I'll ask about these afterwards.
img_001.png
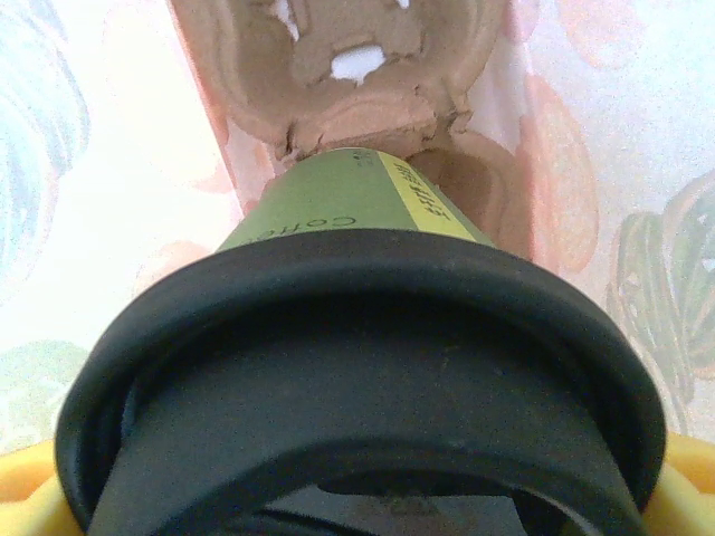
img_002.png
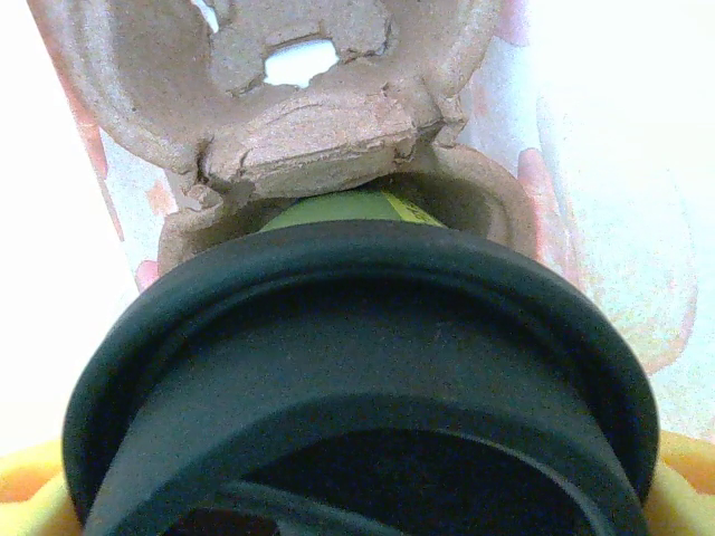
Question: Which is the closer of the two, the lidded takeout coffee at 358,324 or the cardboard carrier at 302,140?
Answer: The lidded takeout coffee

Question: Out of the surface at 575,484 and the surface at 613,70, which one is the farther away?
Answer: The surface at 613,70

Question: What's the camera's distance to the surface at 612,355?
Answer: About 2.5 inches

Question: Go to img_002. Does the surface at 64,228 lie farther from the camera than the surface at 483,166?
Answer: Yep

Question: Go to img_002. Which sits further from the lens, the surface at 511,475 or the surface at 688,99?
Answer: The surface at 688,99

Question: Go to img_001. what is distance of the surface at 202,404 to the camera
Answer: About 2.4 inches

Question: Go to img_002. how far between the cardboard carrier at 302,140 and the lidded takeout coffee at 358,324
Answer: About 2.9 inches

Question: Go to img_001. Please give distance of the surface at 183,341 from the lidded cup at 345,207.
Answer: About 1.6 inches

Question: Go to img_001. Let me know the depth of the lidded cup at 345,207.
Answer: About 3.5 inches

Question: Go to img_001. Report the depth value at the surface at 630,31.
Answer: About 7.3 inches

